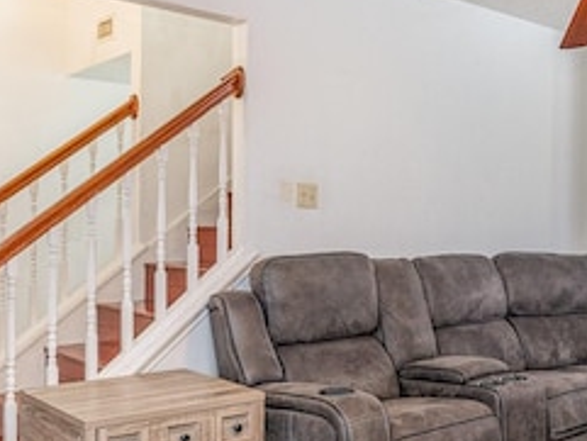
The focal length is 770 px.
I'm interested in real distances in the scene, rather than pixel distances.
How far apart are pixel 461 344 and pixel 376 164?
42.2 inches

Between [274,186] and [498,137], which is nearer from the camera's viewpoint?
[274,186]

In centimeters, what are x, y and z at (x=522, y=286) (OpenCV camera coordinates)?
(126, 36, 412)

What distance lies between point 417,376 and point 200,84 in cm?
243

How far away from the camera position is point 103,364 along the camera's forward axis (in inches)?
141

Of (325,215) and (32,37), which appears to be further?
(32,37)

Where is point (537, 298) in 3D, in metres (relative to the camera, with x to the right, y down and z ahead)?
(1.35, 0.43, 4.13)

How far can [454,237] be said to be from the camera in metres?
4.52

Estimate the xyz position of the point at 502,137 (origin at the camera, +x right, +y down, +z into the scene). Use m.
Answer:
(1.33, -0.53, 4.76)

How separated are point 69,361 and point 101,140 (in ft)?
5.69

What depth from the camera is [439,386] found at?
3349 mm

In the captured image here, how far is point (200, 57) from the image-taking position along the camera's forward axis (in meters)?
5.00

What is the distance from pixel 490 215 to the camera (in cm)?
470

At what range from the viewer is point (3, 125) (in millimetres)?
5199

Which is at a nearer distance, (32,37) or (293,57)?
(293,57)

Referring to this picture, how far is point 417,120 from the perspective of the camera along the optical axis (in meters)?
4.36

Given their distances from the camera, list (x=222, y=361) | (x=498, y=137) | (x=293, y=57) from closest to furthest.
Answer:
1. (x=222, y=361)
2. (x=293, y=57)
3. (x=498, y=137)

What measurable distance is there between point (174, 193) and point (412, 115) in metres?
1.63

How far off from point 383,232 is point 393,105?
0.70 meters

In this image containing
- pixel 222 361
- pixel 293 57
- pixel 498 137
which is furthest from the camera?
pixel 498 137

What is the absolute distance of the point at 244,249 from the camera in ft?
12.2

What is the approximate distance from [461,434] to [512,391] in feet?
1.27

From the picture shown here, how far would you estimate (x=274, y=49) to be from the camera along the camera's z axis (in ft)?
12.6
